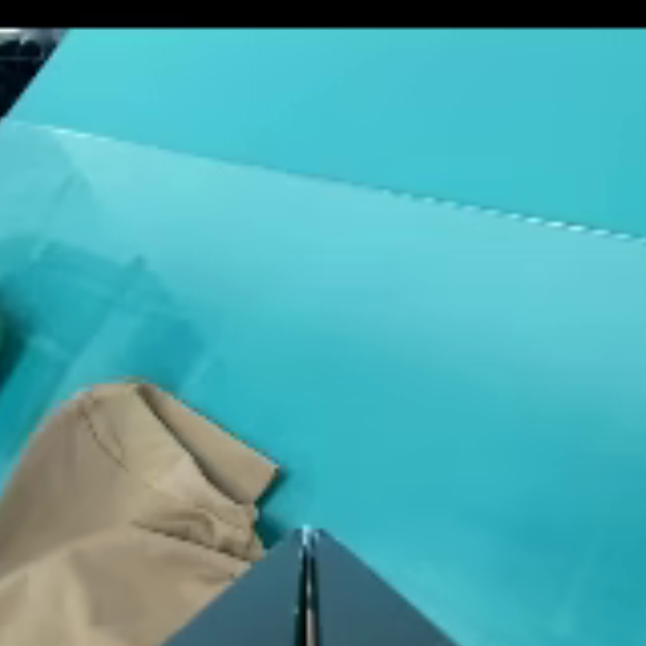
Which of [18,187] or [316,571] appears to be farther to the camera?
[18,187]

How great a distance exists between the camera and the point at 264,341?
2.384ft

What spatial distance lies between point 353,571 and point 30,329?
0.728 meters

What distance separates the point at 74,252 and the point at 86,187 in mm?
80

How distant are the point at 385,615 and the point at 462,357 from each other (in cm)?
54.4

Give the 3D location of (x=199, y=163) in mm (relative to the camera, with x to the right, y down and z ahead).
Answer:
(-114, -147, 868)

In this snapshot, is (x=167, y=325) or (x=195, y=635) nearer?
(x=195, y=635)

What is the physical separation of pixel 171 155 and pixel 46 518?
379 millimetres

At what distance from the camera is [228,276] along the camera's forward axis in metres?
0.776

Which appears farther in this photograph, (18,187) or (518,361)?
(18,187)

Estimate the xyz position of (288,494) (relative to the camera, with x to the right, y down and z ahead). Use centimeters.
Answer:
(-2.4, 12.1, 64.4)

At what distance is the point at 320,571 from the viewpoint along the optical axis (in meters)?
0.144

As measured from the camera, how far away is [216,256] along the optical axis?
794 millimetres

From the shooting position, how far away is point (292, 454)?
0.662 meters

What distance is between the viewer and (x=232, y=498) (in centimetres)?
63.5

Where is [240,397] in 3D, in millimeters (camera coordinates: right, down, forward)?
(-63, 57, 705)

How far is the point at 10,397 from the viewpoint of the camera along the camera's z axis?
0.779 meters

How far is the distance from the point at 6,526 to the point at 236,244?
30.0cm

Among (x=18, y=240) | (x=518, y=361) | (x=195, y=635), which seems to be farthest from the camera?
(x=18, y=240)

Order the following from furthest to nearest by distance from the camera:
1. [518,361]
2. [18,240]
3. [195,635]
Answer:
[18,240] → [518,361] → [195,635]

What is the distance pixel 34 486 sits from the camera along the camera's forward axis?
685 mm

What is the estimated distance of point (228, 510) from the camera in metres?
0.622

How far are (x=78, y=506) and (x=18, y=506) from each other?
0.052m
